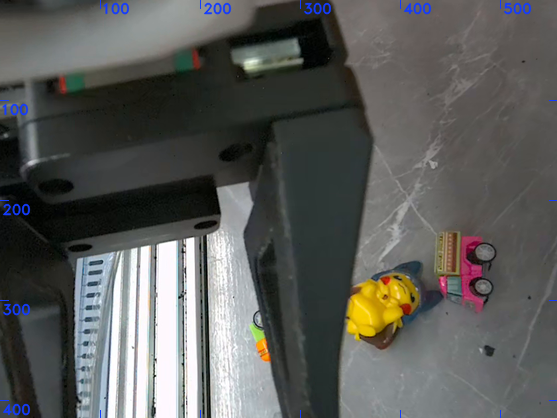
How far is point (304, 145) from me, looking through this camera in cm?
The camera is 9.2 centimetres from point (304, 145).
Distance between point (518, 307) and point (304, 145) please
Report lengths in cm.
It's about 30.9 centimetres.
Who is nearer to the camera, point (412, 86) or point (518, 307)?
Going with point (518, 307).
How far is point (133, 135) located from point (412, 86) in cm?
Roughly 37.3 centimetres.
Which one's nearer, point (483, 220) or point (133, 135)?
Point (133, 135) is nearer the lens.
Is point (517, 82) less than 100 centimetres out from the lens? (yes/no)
Yes.
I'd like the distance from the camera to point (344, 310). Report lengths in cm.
Approximately 9.7 centimetres.
